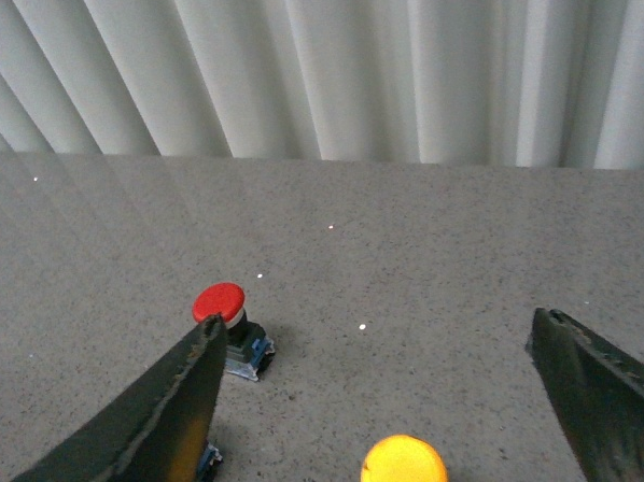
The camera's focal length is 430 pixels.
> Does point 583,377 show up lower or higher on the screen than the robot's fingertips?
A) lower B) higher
A
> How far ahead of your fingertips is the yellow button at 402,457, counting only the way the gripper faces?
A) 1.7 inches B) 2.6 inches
A
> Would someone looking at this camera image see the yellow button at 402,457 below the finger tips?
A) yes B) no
A
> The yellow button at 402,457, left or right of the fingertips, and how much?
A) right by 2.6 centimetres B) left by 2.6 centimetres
A
